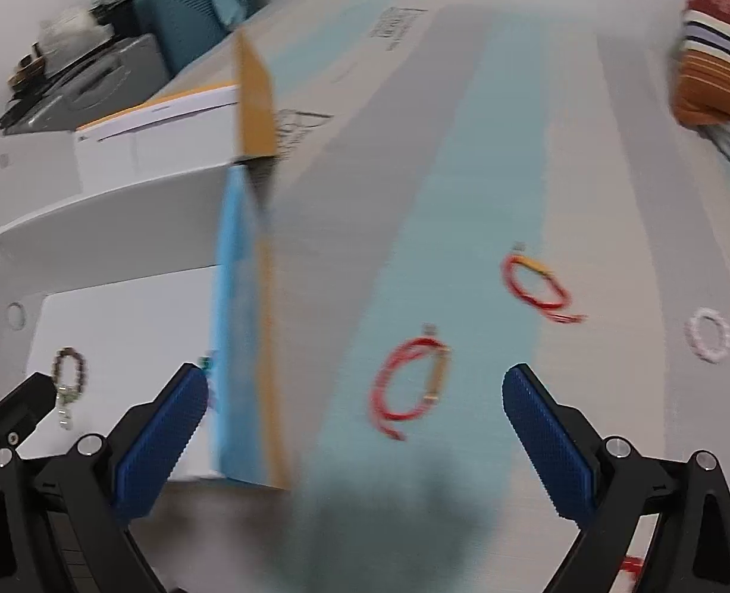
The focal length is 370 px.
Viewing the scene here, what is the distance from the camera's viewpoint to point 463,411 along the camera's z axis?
26.7 cm

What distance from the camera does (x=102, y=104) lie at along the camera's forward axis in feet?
2.008

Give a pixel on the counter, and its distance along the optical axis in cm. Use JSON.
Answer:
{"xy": [469, 148], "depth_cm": 45.6}

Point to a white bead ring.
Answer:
(710, 335)

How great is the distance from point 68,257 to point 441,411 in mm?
406

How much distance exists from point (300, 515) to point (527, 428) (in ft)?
0.687

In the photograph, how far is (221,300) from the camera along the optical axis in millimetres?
198

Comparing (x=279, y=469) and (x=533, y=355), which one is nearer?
(x=279, y=469)

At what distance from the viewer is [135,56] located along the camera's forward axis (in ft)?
2.092

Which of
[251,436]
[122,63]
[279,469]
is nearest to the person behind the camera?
[251,436]

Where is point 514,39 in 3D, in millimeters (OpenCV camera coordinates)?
(371, -615, 673)

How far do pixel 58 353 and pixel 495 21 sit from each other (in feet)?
3.736

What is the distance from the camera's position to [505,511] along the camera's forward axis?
223 mm

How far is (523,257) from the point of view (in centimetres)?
33.9

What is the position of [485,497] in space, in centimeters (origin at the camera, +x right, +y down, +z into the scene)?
(8.8, 15.0, 23.1)

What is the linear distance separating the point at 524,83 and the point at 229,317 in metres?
0.674

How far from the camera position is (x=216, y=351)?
181 millimetres

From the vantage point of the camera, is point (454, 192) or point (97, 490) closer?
point (97, 490)

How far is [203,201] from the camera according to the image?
288 mm
